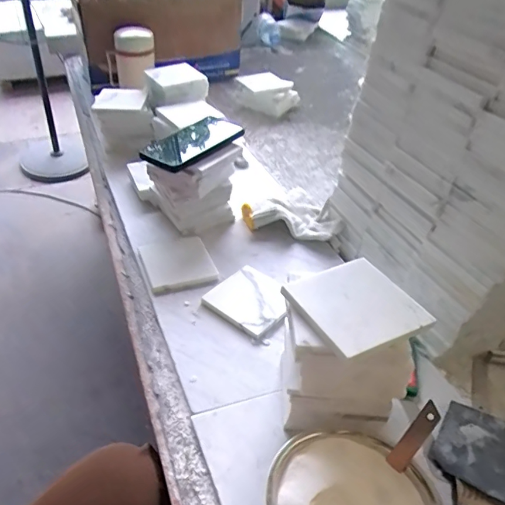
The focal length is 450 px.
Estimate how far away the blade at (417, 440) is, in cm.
42.5
